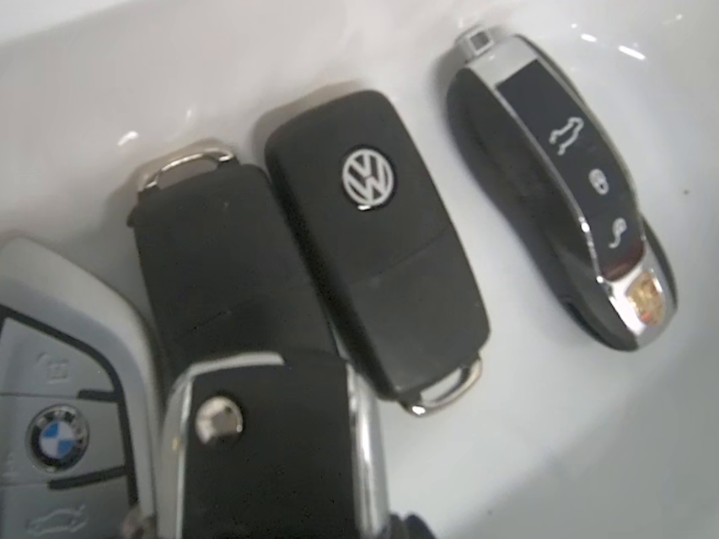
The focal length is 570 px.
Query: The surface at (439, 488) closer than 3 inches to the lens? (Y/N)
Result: N
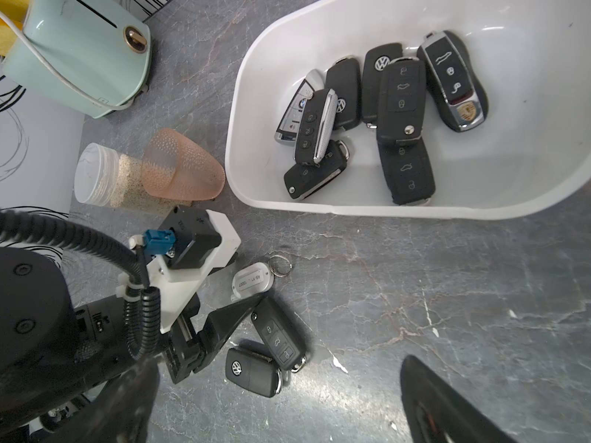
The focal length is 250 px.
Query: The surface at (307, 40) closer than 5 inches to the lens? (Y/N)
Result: N
